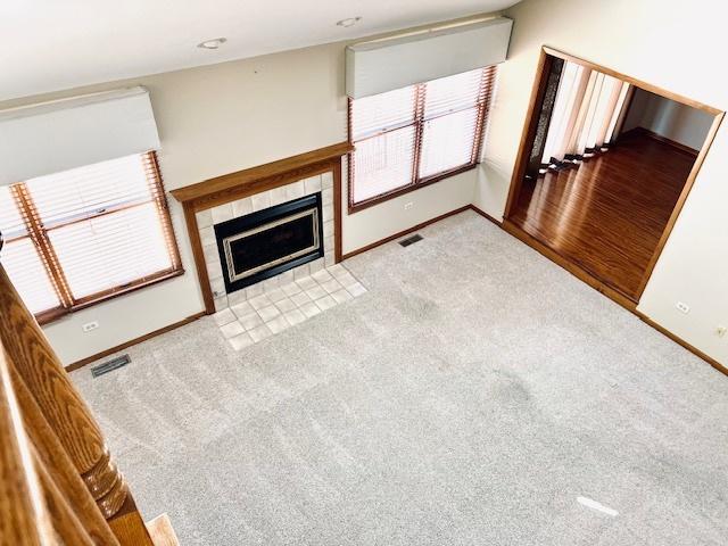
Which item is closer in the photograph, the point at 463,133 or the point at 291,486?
the point at 291,486

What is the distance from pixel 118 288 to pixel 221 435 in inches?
62.8

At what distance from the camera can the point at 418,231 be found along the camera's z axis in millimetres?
6770

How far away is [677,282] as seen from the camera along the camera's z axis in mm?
5184

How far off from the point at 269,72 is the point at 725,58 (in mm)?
3566

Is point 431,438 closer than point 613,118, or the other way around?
point 431,438

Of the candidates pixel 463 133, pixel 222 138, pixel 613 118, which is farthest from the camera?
pixel 613 118

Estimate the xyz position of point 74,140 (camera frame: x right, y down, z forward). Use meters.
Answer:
(-2.01, -0.92, 3.88)

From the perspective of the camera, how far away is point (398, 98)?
567 centimetres

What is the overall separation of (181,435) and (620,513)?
3.39m

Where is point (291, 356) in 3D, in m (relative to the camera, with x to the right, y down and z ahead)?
(-0.67, 0.78, 5.18)

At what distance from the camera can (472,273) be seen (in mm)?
6148

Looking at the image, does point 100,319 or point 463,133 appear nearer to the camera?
point 100,319

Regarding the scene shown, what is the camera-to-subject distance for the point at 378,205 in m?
6.18

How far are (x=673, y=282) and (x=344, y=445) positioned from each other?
3401 mm

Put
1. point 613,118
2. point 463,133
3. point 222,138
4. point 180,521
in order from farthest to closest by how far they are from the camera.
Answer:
point 613,118 > point 463,133 > point 222,138 > point 180,521

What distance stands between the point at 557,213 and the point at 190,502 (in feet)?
17.3

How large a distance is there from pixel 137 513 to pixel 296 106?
410 centimetres

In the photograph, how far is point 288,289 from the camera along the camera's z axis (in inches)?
234

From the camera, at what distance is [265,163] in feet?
16.7

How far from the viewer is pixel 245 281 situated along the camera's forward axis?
18.5ft

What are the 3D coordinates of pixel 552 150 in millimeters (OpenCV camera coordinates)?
(2559, -1662, 7582)

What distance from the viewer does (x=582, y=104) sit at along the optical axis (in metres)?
7.35
